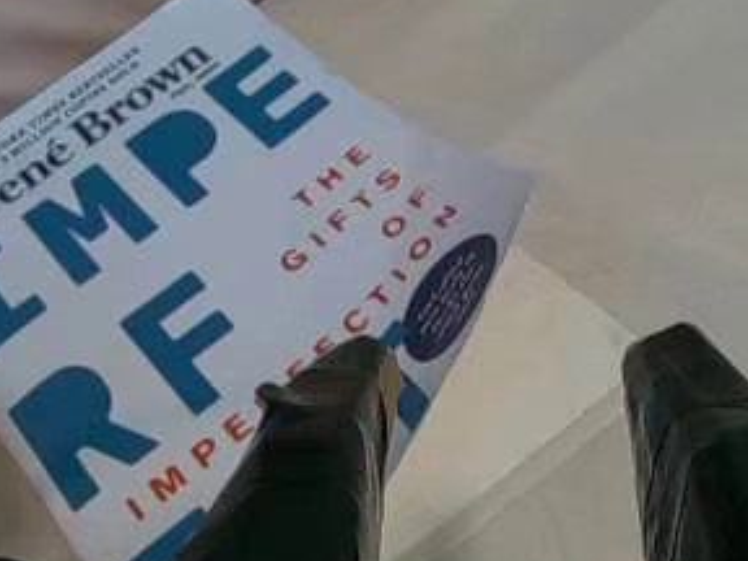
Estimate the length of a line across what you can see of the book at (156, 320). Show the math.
Actual span ≈ 13.8 cm
Opposite edges: (1, 432), (418, 131)
Apparent span = sqrt((418 - 1)^2 + (432 - 131)^2) = 514 px
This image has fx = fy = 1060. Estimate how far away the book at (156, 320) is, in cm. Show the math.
Distance from the camera = focal length * actual span / apparent span = 1060 * 13.8 / 514 = 28.5 cm
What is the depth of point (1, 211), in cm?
31.3
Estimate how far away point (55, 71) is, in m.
0.342
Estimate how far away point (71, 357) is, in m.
0.275
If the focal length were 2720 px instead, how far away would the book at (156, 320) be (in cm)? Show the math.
Distance from the camera = focal length * actual span / apparent span = 2720 * 13.8 / 514 = 73.0 cm
